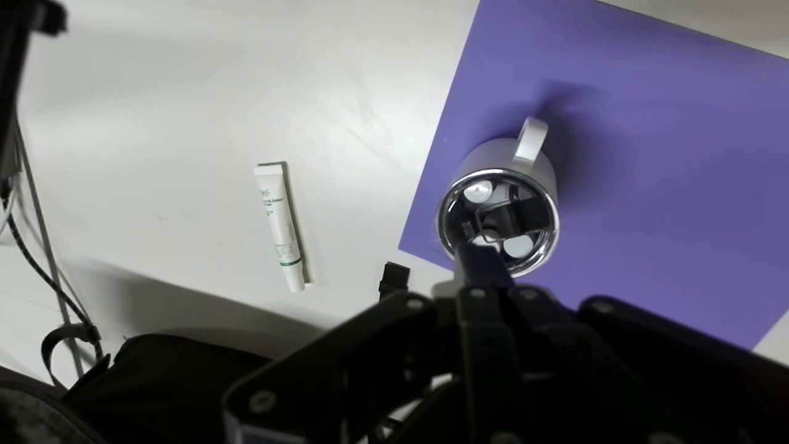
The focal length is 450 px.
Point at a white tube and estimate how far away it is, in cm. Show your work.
Position in the image: (281, 219)
Edges: (266, 164), (301, 290)
Span in pixels = √((301 − 266)² + (290 − 164)²) = 131 px
Real span ≈ 14.4 cm
Depth = focal length × real span ÷ span in pixels = 450 × 14.4 ÷ 131 = 49.5 cm
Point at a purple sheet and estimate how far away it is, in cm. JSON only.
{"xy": [653, 203], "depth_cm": 37.7}
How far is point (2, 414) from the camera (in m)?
0.456
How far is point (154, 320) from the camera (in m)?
0.623
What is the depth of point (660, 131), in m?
0.355
